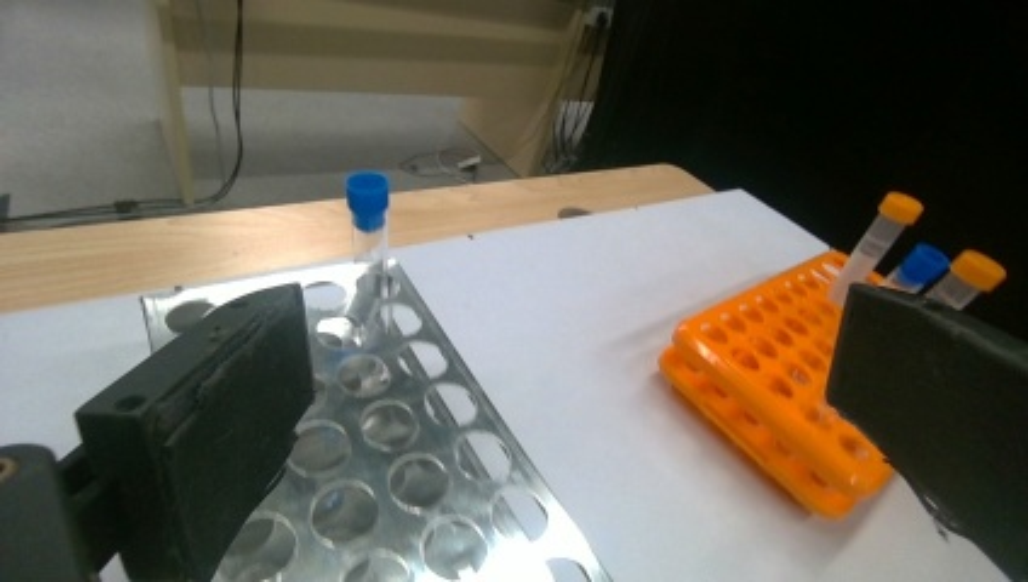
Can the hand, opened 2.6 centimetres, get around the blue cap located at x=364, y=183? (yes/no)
yes

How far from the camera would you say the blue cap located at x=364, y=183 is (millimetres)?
It's roughly 202 millimetres from the lens.

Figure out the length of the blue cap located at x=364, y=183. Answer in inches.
About 0.9 inches.

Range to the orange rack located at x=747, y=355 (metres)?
It's 0.307 metres away.

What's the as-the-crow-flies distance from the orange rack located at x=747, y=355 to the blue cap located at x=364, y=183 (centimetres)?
They're about 23.4 centimetres apart.

